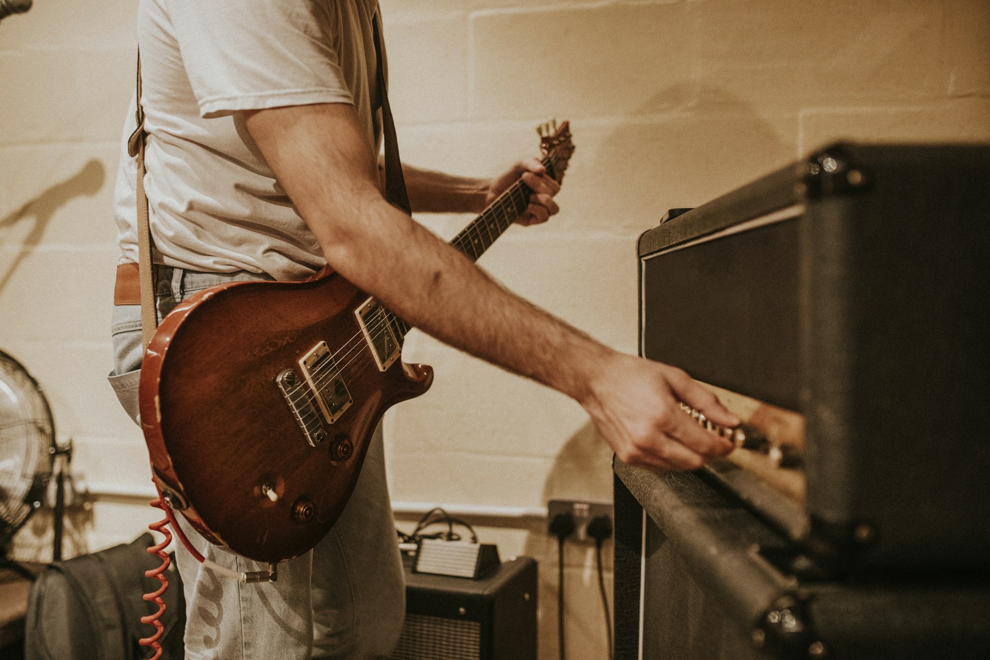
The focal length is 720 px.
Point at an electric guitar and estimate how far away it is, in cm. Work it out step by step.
Pixel: (285, 392)
Edge pixels: (169, 502), (567, 125)
Apparent size = √((567 − 169)² + (502 − 125)²) = 548 px
Actual size ≈ 80.1 cm
Distance from the camera = focal length × actual size ÷ apparent size = 720 × 80.1 ÷ 548 = 105.2 cm
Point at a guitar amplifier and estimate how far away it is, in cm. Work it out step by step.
Pixel: (470, 615)
Edge pixels: (402, 626), (535, 605)
Apparent size = √((535 − 402)² + (626 − 605)²) = 135 px
Actual size ≈ 31.5 cm
Distance from the camera = focal length × actual size ÷ apparent size = 720 × 31.5 ÷ 135 = 168.0 cm
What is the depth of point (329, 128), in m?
1.01
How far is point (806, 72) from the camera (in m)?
1.91
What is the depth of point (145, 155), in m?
1.22
